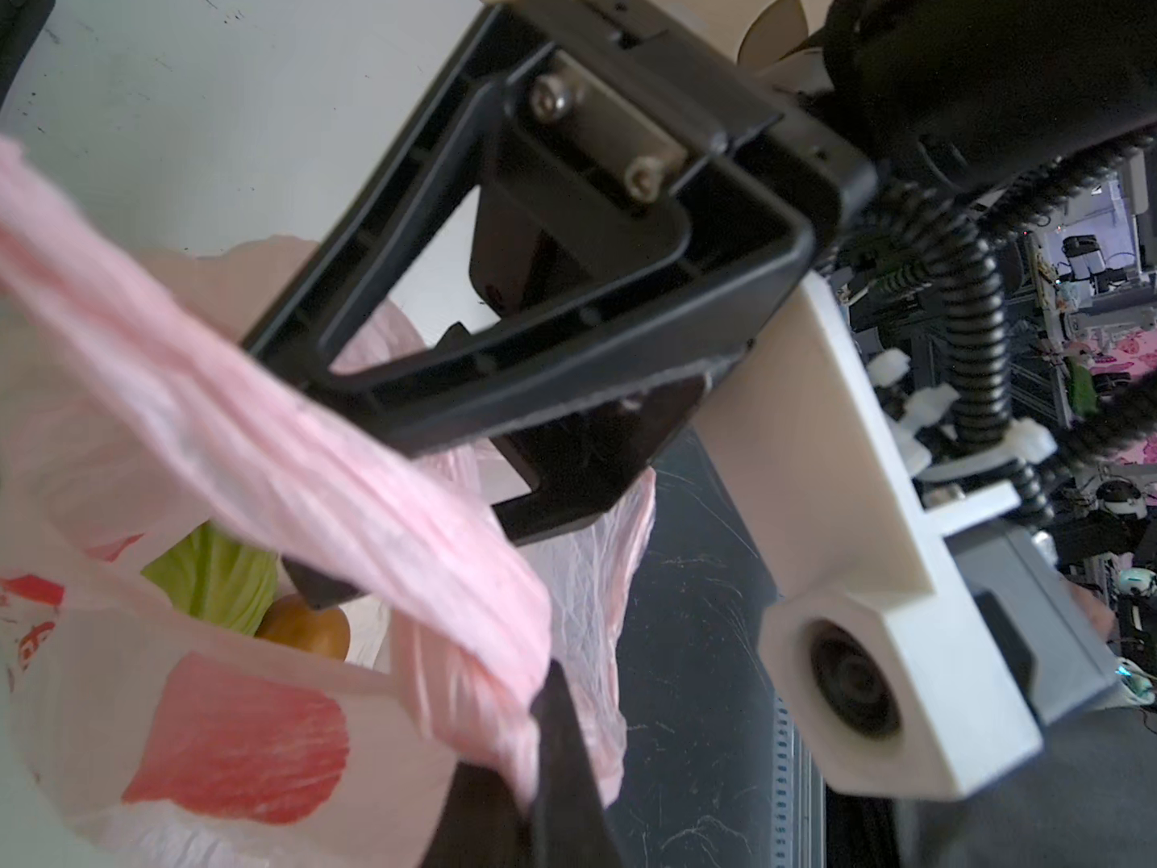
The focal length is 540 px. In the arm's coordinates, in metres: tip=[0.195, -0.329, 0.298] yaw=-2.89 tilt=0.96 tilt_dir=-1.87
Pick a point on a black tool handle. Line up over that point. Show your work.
Black tool handle: pixel (14, 6)
Spot straight below the gripper: (219, 609)
Error right in the image ≈ -0.147 m
Error up in the image ≈ 0.292 m
Image right, in the arm's axes = (cos(yaw), sin(yaw)) = (cos(-2.89), sin(-2.89)) = (-0.969, -0.249)
Image up, in the arm's axes = (-sin(yaw), cos(yaw)) = (0.249, -0.969)
Move = error right * image right + error up * image up = -0.147 * (-0.969, -0.249) + 0.292 * (0.249, -0.969) = (0.215, -0.246) m
Goal = tip + move = (0.195, -0.329) + (0.215, -0.246) = (0.410, -0.575) m
Length of the move = sqrt(0.215^2 + (-0.246)^2) = 0.327 m
Lined up before moving (within 0.02 m)? 0.327 >= 0.02, so no
